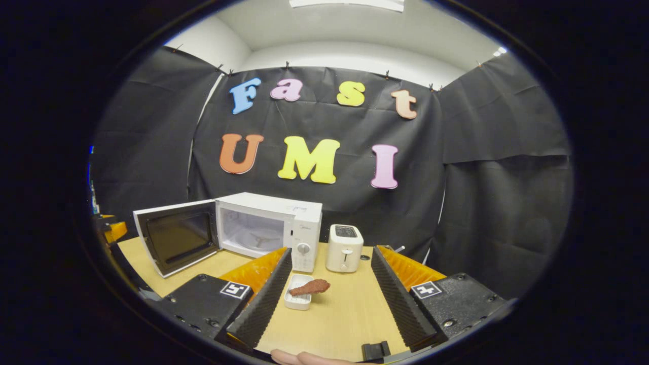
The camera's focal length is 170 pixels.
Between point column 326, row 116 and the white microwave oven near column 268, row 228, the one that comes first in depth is the white microwave oven near column 268, row 228.
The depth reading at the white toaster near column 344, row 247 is fifty-six centimetres.
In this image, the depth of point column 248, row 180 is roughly ninety-six centimetres.
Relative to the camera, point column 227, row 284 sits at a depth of seven centimetres.
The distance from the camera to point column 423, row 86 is ninety-six centimetres.
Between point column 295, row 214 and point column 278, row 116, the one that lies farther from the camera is point column 278, row 116.
